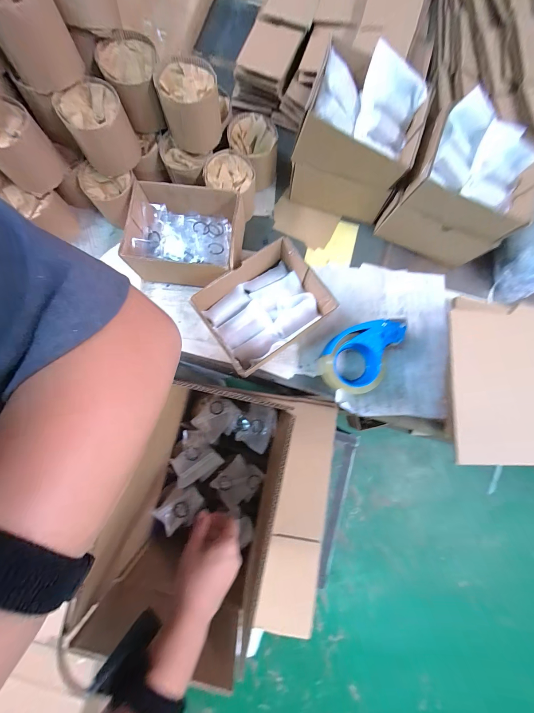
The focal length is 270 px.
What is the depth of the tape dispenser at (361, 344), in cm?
48.6
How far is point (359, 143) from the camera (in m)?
0.40
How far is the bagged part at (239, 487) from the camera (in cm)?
57.7
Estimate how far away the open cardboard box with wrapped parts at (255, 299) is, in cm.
47.9
